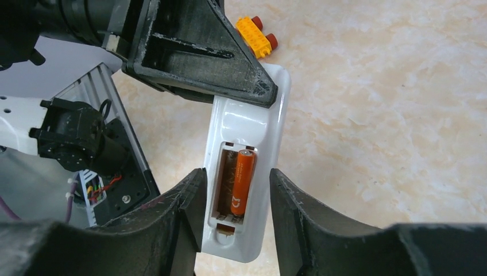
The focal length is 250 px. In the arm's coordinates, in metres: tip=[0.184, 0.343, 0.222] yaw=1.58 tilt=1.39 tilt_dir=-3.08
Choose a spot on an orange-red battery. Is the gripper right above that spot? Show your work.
Orange-red battery: pixel (242, 181)
Where the gripper would land: (238, 175)
Gap right in the image ≈ 0.002 m
Gap up in the image ≈ -0.002 m
Image right, in the arm's axes = (cos(yaw), sin(yaw)) = (cos(1.58), sin(1.58)) = (-0.009, 1.000)
Image up, in the arm's axes = (-sin(yaw), cos(yaw)) = (-1.000, -0.009)
Move = gap right * image right + gap up * image up = 0.002 * (-0.009, 1.000) + (-0.002) * (-1.000, -0.009) = (0.002, 0.002) m
Target = tip + move = (0.184, 0.343) + (0.002, 0.002) = (0.186, 0.345) m
Length of the move = sqrt(0.002^2 + 0.002^2) = 0.003 m
Lined up (within 0.02 m)? 0.003 < 0.02, so yes
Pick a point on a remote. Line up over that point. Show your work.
Remote: pixel (272, 127)
Where the gripper would land: (238, 175)
Gap right in the image ≈ 0.023 m
Gap up in the image ≈ 0.029 m
Image right, in the arm's axes = (cos(yaw), sin(yaw)) = (cos(1.58), sin(1.58)) = (-0.009, 1.000)
Image up, in the arm's axes = (-sin(yaw), cos(yaw)) = (-1.000, -0.009)
Move = gap right * image right + gap up * image up = 0.023 * (-0.009, 1.000) + 0.029 * (-1.000, -0.009) = (-0.029, 0.023) m
Target = tip + move = (0.184, 0.343) + (-0.029, 0.023) = (0.155, 0.366) m
Length of the move = sqrt((-0.029)^2 + 0.023^2) = 0.037 m
Lined up already (within 0.02 m)? 0.037 >= 0.02, so no
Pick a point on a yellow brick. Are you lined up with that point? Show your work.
Yellow brick: pixel (256, 34)
Where the gripper would land: (238, 175)
Gap right in the image ≈ -0.019 m, ignoring height (the point only appears right of the landing spot because of the viewpoint)
Gap up in the image ≈ 0.338 m
Image right, in the arm's axes = (cos(yaw), sin(yaw)) = (cos(1.58), sin(1.58)) = (-0.009, 1.000)
Image up, in the arm's axes = (-sin(yaw), cos(yaw)) = (-1.000, -0.009)
Move = gap right * image right + gap up * image up = -0.019 * (-0.009, 1.000) + 0.338 * (-1.000, -0.009) = (-0.338, -0.022) m
Target = tip + move = (0.184, 0.343) + (-0.338, -0.022) = (-0.154, 0.321) m
Length of the move = sqrt((-0.338)^2 + (-0.022)^2) = 0.339 m
Lined up (within 0.02 m)? 0.339 >= 0.02, so no
